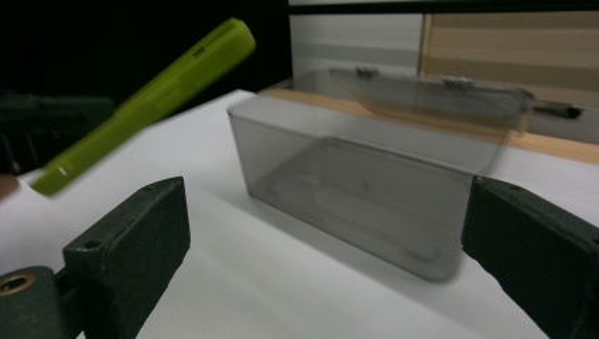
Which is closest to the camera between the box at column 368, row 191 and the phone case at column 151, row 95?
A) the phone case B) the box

A

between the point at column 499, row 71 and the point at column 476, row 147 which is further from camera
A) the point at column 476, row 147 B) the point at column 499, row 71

B

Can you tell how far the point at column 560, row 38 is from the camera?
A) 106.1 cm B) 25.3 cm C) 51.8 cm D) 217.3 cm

A

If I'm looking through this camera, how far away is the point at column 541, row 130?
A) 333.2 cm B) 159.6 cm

B

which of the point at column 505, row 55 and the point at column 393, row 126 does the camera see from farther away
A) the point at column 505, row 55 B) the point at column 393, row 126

A

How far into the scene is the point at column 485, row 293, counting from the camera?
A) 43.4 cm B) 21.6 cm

B

